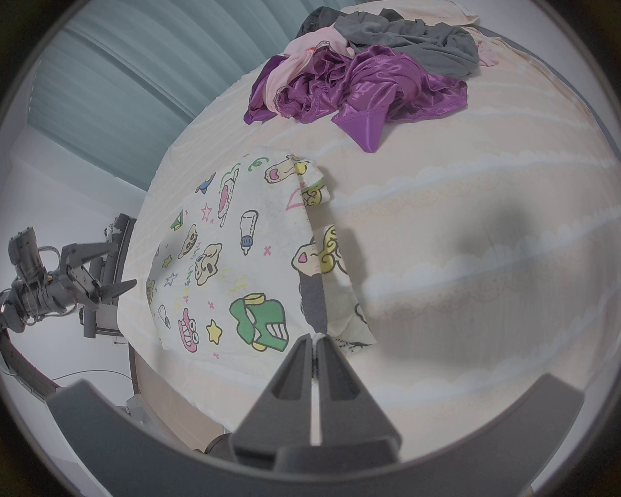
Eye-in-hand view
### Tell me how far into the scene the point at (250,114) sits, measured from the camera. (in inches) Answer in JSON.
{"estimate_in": 9.7}

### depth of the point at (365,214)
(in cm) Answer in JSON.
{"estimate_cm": 13.1}

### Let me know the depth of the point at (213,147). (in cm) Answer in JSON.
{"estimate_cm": 35.3}

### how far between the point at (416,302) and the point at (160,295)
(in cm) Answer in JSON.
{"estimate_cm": 28.8}

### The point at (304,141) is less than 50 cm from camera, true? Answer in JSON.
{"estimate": true}

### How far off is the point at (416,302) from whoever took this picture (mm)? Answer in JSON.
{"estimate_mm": 96}

